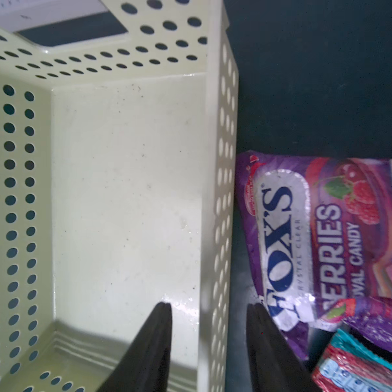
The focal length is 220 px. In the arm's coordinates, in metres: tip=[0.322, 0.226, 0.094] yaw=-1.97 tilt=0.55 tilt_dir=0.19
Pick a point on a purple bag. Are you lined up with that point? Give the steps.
Purple bag: at (359, 238)
Where the gripper would land: (205, 316)
Error right in the picture: about 0.068 m
Error up in the picture: about 0.029 m
Picture right, in the arm's axes = (cos(yaw), sin(yaw)) = (cos(-1.97), sin(-1.97)) = (-0.389, -0.921)
Picture up, in the arm's axes = (-sin(yaw), cos(yaw)) = (0.921, -0.389)
Move = error right * picture right + error up * picture up = 0.068 * (-0.389, -0.921) + 0.029 * (0.921, -0.389) = (0.000, -0.074) m
New position = tip + move = (0.322, 0.226) + (0.000, -0.074) = (0.322, 0.152) m
Distance to move = sqrt(0.000^2 + (-0.074)^2) = 0.074 m
Lined up (within 0.02 m)? 0.074 >= 0.02, so no
